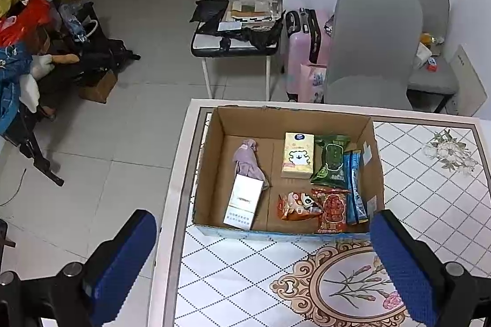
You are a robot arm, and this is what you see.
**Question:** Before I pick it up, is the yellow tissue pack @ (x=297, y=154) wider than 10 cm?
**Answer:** nope

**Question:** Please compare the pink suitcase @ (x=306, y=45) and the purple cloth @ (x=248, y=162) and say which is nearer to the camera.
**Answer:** the purple cloth

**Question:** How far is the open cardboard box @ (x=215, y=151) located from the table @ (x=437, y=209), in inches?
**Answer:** 21.2 in

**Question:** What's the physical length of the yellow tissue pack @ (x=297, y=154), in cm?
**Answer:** 9.7 cm

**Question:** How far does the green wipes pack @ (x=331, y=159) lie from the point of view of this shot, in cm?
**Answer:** 55.1 cm

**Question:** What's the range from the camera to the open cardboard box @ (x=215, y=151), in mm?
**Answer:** 576 mm

